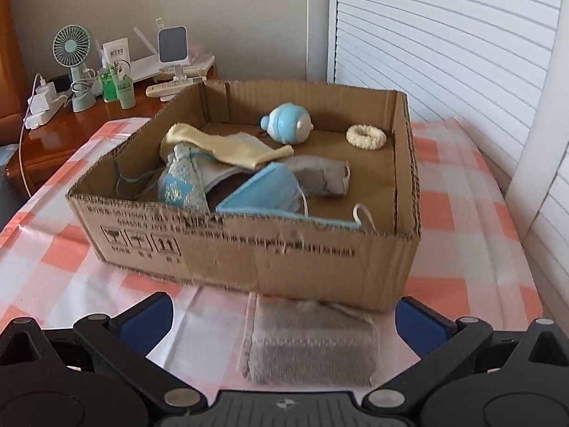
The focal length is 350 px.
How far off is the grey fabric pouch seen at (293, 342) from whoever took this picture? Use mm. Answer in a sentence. The range from the camera to the grey fabric pouch seen at (293, 342) is 203 mm.
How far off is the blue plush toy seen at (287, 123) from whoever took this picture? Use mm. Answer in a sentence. The range from the camera to the blue plush toy seen at (287, 123) is 348 mm.
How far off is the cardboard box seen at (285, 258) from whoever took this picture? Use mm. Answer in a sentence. The range from the camera to the cardboard box seen at (285, 258) is 207 mm.
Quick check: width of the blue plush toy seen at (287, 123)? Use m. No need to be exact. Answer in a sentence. In reality, the blue plush toy seen at (287, 123) is 0.05 m wide.
